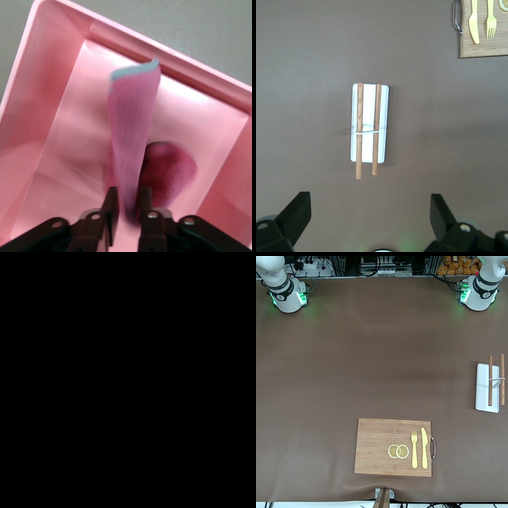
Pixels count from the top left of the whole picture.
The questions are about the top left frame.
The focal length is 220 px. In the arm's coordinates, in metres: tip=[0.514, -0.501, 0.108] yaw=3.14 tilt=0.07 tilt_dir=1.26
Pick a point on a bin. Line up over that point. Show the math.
Bin: at (25, 113)
Going straight down, the gripper lands at: (130, 197)
Gap right in the image: about -0.099 m
Gap up in the image: about 0.059 m
Image right, in the arm's axes = (cos(yaw), sin(yaw)) = (cos(3.14), sin(3.14)) = (-1.000, 0.002)
Image up, in the arm's axes = (-sin(yaw), cos(yaw)) = (-0.002, -1.000)
Move = gap right * image right + gap up * image up = -0.099 * (-1.000, 0.002) + 0.059 * (-0.002, -1.000) = (0.099, -0.059) m
New position = tip + move = (0.514, -0.501) + (0.099, -0.059) = (0.613, -0.560) m
Length of the move = sqrt(0.099^2 + (-0.059)^2) = 0.115 m
Lined up before the move (within 0.02 m)? 0.115 >= 0.02, so no
